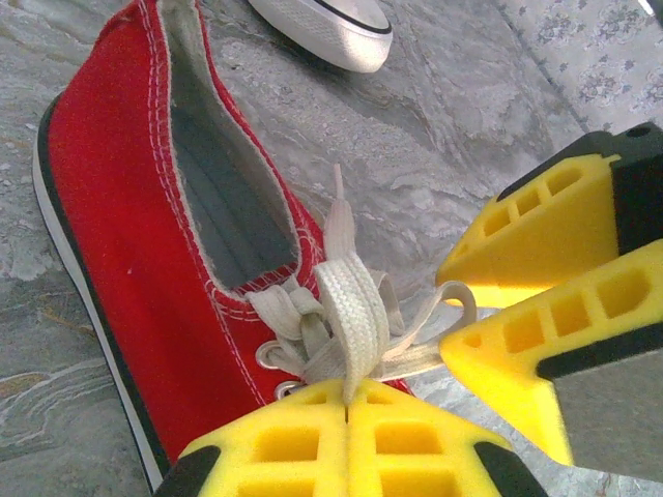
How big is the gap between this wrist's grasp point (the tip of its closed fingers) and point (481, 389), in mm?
39

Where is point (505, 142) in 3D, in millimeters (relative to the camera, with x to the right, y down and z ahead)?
(163, -103, 391)

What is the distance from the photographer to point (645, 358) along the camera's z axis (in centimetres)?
7.1

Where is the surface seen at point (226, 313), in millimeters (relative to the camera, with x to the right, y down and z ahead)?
(-26, 15, 95)

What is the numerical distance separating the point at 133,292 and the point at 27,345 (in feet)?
0.137

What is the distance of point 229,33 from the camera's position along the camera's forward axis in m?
0.232

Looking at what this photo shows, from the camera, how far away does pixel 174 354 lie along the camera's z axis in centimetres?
10.1

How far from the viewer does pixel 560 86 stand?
0.648m

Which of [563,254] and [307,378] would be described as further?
[563,254]

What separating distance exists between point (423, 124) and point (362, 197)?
0.383 ft

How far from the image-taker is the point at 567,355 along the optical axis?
82 mm

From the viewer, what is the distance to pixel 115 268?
108mm

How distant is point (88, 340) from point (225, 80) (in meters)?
0.147

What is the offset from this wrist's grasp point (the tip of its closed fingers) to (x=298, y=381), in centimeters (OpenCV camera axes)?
(-1.0, -0.5, 0.1)

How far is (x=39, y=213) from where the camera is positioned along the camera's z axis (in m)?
0.135

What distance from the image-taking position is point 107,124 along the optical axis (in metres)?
0.111

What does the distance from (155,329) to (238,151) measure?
0.181ft

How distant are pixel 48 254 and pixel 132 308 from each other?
48mm

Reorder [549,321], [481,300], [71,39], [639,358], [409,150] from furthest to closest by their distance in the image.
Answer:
[409,150]
[71,39]
[481,300]
[549,321]
[639,358]

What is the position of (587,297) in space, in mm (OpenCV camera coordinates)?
(54, 11, 87)

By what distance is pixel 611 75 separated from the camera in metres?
0.601

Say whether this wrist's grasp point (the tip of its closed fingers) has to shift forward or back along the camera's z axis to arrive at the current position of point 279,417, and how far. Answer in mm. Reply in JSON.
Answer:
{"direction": "back", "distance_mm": 20}

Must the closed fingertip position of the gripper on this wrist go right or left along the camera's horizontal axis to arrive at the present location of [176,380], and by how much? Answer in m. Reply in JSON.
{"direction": "left", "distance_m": 0.041}

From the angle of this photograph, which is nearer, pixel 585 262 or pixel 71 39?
pixel 585 262

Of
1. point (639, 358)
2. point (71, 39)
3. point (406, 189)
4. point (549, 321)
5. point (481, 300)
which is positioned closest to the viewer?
point (639, 358)

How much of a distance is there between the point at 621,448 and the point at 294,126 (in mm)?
198

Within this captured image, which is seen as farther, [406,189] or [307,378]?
[406,189]
